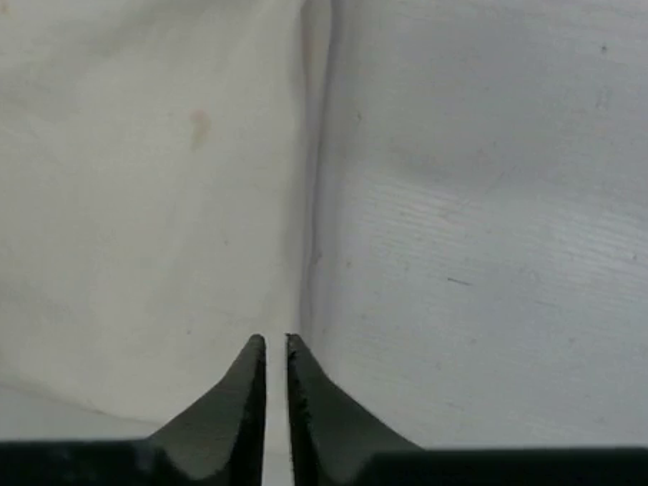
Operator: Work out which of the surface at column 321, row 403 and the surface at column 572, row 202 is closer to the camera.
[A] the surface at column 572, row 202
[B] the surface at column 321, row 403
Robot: [B]
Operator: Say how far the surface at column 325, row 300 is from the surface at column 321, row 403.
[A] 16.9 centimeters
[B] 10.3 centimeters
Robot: [A]
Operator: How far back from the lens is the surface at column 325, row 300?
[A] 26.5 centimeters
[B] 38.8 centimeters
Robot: [A]
